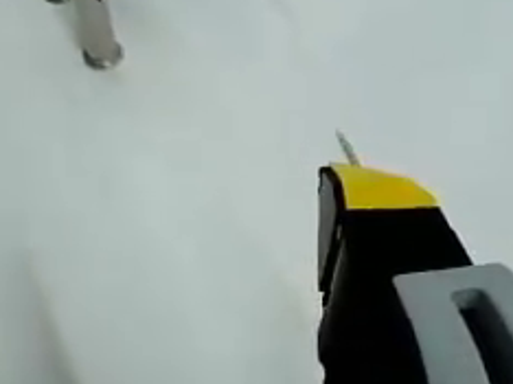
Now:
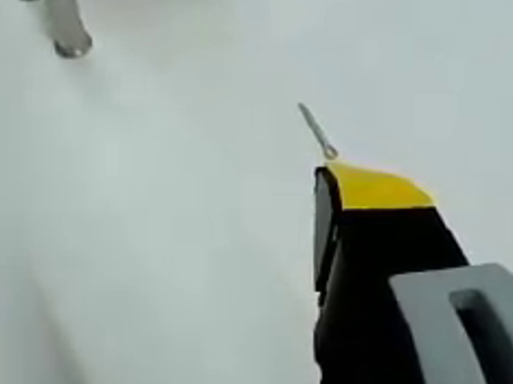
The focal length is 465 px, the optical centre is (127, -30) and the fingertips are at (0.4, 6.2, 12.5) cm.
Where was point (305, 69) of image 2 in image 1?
[333, 82]
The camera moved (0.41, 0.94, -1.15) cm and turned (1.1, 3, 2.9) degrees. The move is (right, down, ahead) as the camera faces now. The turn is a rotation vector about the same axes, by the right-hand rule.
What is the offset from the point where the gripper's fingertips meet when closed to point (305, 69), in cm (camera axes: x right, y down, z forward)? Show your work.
Same point in image 1: (333, 82)
Lens distortion: too large to triangulate
Depth by eye ≈ 25.9 cm
Right of the camera ≈ 10.7 cm
Down from the camera ≈ 5.9 cm
From the fingertips = (right, down, depth) − fingertips = (10.7, 5.9, 25.9) − (0.4, 6.2, 12.5) = (10.3, -0.3, 13.4) cm
Would the fingertips close on that exact spot? no
